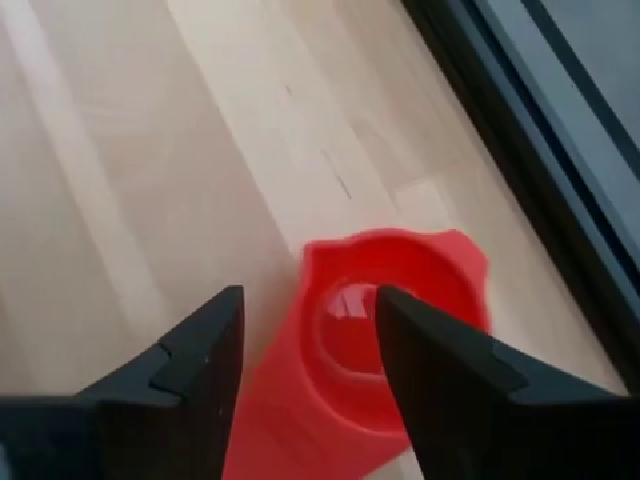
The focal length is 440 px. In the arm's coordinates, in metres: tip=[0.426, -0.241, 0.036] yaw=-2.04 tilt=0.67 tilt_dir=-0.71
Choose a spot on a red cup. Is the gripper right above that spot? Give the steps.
Red cup: at (344, 344)
Going straight down, the gripper lands at: (296, 322)
Error right in the picture ≈ 0.017 m
Error up in the picture ≈ -0.006 m
Picture right, in the arm's axes = (cos(yaw), sin(yaw)) = (cos(-2.04), sin(-2.04)) = (-0.452, -0.892)
Picture up, in the arm's axes = (-sin(yaw), cos(yaw)) = (0.892, -0.452)
Move = error right × picture right + error up × picture up = 0.017 × (-0.452, -0.892) + (-0.006) × (0.892, -0.452) = (-0.013, -0.012) m
New position = tip + move = (0.426, -0.241) + (-0.013, -0.012) = (0.413, -0.253) m
Length of the move = √((-0.013)² + (-0.012)²) = 0.018 m
Lined up (within 0.02 m)? 0.018 < 0.02, so yes
